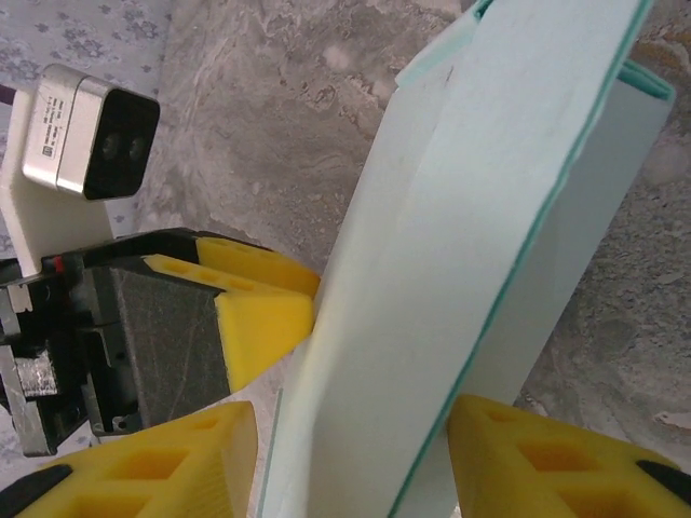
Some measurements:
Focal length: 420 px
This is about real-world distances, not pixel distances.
The spot at (327, 179) lies at a distance from the spot at (262, 427) of about 16.7 centimeters.
Measured from the camera, the spot at (593, 271) is 13.7 centimeters away.
The image puts the spot at (18, 200) at a depth of 14.5 centimeters.
In the real scene, the spot at (208, 188) and the spot at (18, 200) are separated by 26.4 centimeters, point to point.
